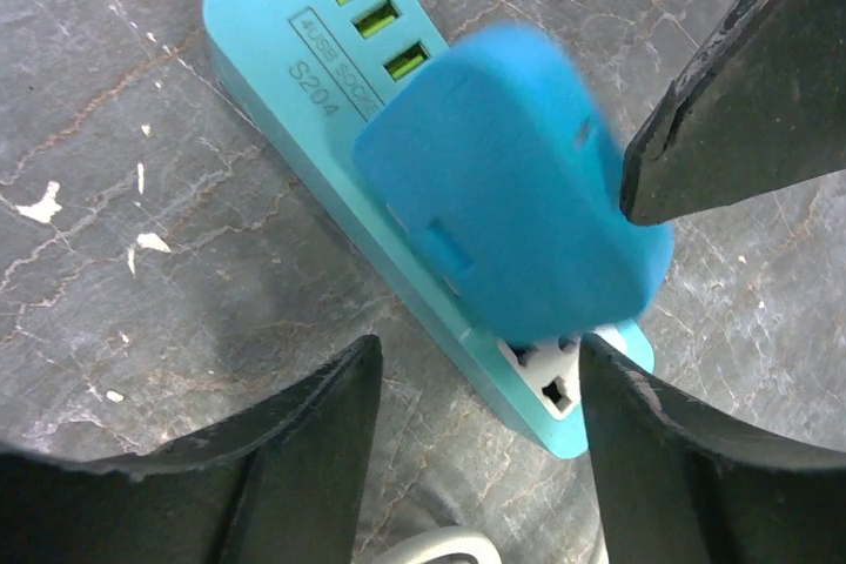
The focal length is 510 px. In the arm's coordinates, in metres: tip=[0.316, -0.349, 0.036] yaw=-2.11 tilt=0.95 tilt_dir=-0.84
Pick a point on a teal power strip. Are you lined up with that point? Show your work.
Teal power strip: pixel (316, 58)
Where the gripper would land, going straight down: (478, 346)
Offset right in the image ≈ -0.046 m
Offset up in the image ≈ 0.074 m
Image right, in the arm's axes = (cos(yaw), sin(yaw)) = (cos(-2.11), sin(-2.11)) = (-0.513, -0.858)
Image up, in the arm's axes = (-sin(yaw), cos(yaw)) = (0.858, -0.513)
Move = offset right * image right + offset up * image up = -0.046 * (-0.513, -0.858) + 0.074 * (0.858, -0.513) = (0.087, 0.002) m
Target = tip + move = (0.316, -0.349) + (0.087, 0.002) = (0.403, -0.347) m
Distance to move = sqrt(0.087^2 + 0.002^2) = 0.087 m
Lined up (within 0.02 m)? 0.087 >= 0.02, so no
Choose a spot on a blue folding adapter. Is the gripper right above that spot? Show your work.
Blue folding adapter: pixel (450, 152)
Where the gripper would land, going straight down: (478, 346)
Offset right in the image ≈ -0.021 m
Offset up in the image ≈ 0.045 m
Image right, in the arm's axes = (cos(yaw), sin(yaw)) = (cos(-2.11), sin(-2.11)) = (-0.513, -0.858)
Image up, in the arm's axes = (-sin(yaw), cos(yaw)) = (0.858, -0.513)
Move = offset right * image right + offset up * image up = -0.021 * (-0.513, -0.858) + 0.045 * (0.858, -0.513) = (0.049, -0.005) m
Target = tip + move = (0.316, -0.349) + (0.049, -0.005) = (0.365, -0.354) m
Distance to move = sqrt(0.049^2 + (-0.005)^2) = 0.049 m
Lined up (within 0.02 m)? 0.049 >= 0.02, so no
